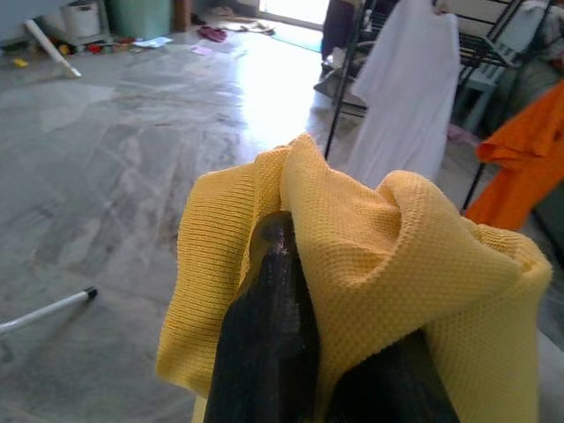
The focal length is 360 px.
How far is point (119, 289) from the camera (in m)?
0.924
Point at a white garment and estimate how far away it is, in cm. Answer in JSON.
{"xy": [411, 145], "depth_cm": 76.1}
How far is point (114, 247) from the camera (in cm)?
101.4
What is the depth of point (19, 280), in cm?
89.7
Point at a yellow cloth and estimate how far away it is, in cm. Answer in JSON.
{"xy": [394, 264], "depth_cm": 5.7}
